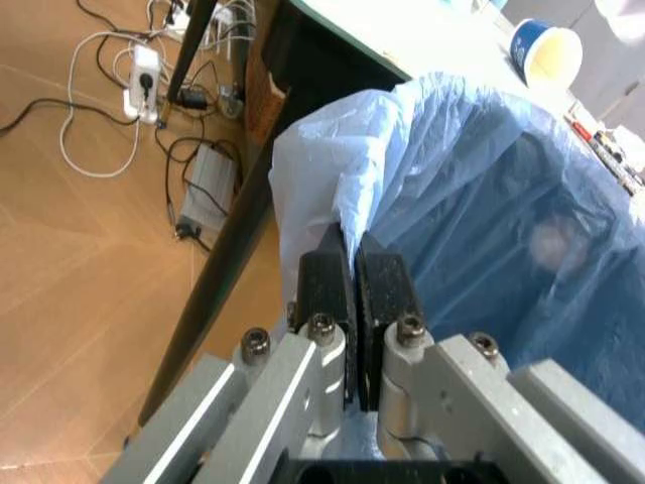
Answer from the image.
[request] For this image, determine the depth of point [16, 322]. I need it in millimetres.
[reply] 670 millimetres.
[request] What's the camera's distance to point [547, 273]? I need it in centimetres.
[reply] 21.3 centimetres.
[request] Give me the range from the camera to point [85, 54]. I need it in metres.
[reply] 1.057 metres.
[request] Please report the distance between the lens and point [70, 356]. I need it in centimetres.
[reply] 69.3 centimetres.
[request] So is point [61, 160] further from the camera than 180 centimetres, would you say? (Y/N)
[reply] N.
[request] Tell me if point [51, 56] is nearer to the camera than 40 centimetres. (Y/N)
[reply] N.
